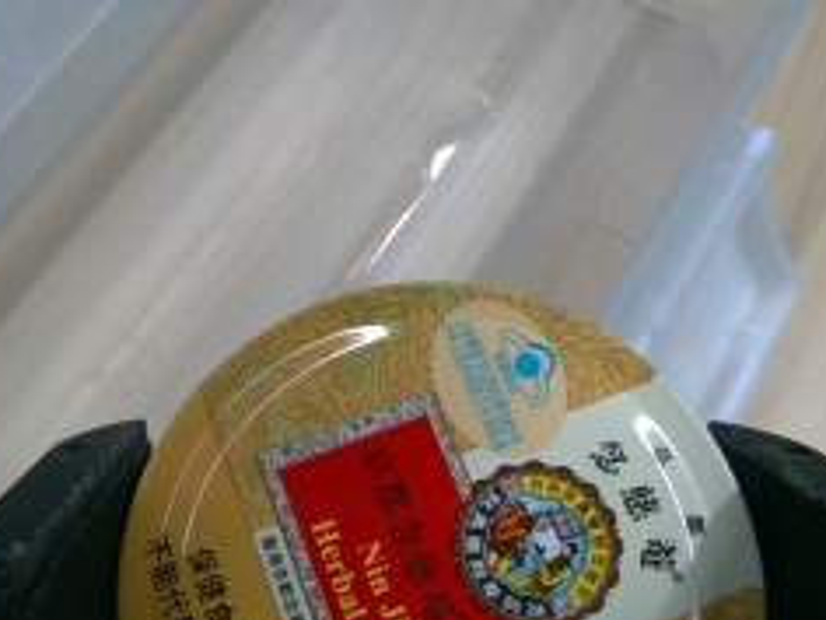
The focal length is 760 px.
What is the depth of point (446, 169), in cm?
27.2
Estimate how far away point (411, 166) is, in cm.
27.4
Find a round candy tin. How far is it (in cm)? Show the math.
Pixel: (442, 597)
Endpoints: (124, 560), (757, 560)
Span in the image = 757 − 124 = 633 px
Physical span ≈ 6.5 cm
Distance from the camera = focal length × physical span ÷ span in the image = 760 × 6.5 ÷ 633 = 7.8 cm
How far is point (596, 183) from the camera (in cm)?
26.7
